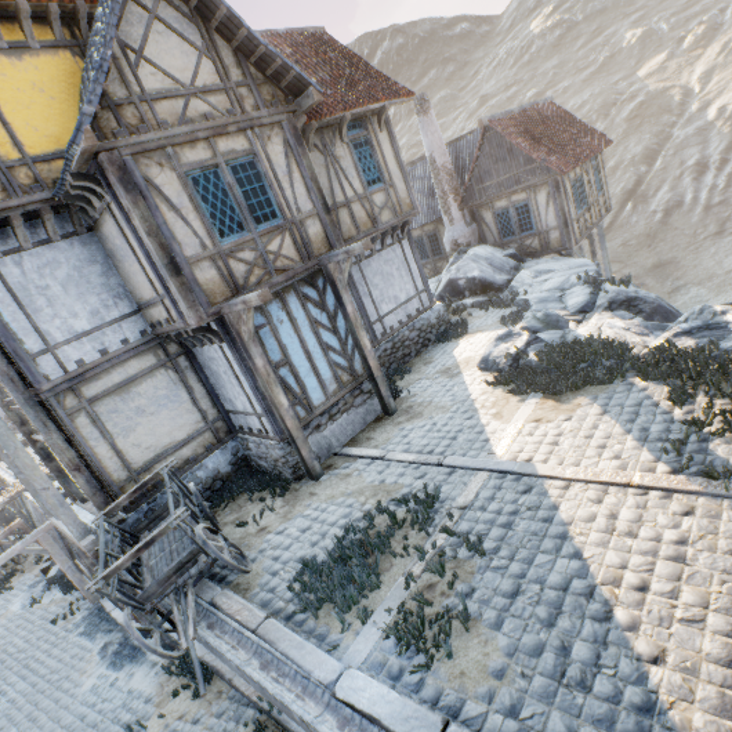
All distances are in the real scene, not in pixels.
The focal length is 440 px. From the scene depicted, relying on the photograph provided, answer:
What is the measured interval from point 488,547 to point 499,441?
259 centimetres

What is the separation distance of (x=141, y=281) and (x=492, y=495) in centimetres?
762

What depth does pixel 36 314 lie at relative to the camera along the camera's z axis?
8.33 metres

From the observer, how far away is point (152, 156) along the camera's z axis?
7.77 meters

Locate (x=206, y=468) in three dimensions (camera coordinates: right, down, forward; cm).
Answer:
(-375, 243, 1021)

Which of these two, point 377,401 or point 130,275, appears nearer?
point 130,275

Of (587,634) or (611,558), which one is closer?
(587,634)

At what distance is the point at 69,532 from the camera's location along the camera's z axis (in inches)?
365

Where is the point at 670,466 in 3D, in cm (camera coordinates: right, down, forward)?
(418, 139, 606)

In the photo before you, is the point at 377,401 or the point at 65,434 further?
the point at 377,401

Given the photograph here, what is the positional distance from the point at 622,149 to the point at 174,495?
5448 centimetres

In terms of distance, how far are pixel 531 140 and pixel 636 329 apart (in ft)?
41.5

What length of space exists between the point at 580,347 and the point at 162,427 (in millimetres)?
9263

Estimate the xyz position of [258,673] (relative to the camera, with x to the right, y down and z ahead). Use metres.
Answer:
(-1.35, 3.89, 5.35)

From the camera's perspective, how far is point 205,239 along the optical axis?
27.3 ft

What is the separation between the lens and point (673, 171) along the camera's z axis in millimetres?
39980

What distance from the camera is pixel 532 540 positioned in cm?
576

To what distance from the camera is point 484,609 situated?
5082 mm

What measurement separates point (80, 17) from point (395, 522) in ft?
35.6

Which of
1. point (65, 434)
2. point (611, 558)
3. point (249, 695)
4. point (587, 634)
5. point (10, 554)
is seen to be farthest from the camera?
point (10, 554)

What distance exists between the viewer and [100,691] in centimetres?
980

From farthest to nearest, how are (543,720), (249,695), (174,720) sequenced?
(174,720), (249,695), (543,720)

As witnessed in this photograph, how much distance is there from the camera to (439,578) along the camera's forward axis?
5757 mm
